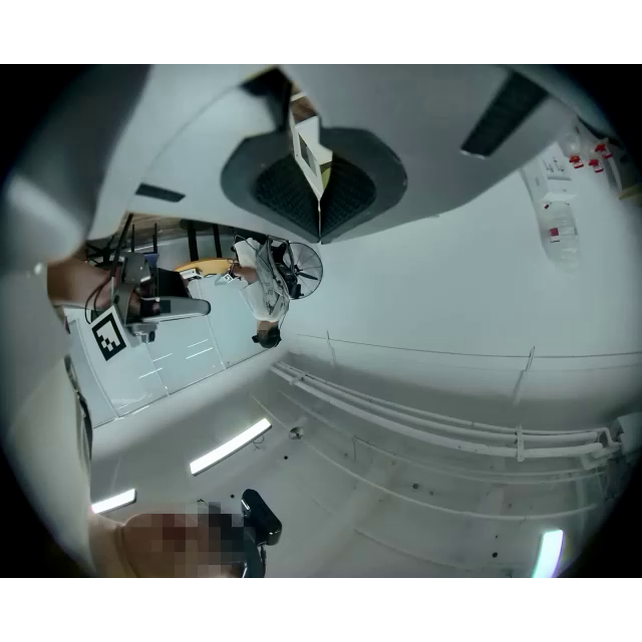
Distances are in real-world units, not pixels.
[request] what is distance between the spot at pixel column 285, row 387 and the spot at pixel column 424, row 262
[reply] about 363 cm
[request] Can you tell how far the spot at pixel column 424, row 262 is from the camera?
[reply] about 125 cm
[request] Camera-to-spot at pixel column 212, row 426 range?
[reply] about 223 cm
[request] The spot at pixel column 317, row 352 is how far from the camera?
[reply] about 280 cm
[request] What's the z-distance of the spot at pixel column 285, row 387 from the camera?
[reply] about 345 cm
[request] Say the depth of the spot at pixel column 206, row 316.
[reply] about 224 cm
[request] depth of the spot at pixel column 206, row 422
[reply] about 215 cm
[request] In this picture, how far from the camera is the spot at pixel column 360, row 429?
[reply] about 231 cm
